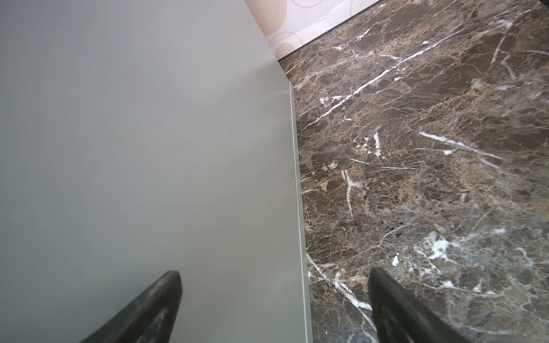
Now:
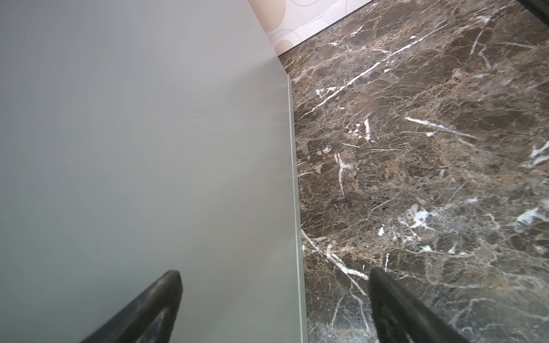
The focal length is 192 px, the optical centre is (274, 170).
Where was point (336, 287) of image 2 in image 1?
[347, 322]
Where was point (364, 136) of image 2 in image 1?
[373, 151]
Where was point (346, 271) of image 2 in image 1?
[356, 304]
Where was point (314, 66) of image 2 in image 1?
[318, 72]
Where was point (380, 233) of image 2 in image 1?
[394, 263]
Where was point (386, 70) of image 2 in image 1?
[396, 79]
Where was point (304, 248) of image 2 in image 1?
[310, 274]
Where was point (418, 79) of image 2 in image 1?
[433, 89]
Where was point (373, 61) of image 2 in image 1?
[382, 69]
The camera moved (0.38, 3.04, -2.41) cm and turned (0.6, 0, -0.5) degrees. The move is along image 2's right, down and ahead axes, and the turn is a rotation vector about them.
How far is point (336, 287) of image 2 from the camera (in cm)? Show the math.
In image 1: (347, 322)
Lens distortion: small, but non-square pixels can throw off triangulation
Estimated depth ≈ 25.6 cm
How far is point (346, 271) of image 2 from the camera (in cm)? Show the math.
In image 1: (356, 304)
Lens distortion: small, but non-square pixels can throw off triangulation
Estimated depth ≈ 25.9 cm
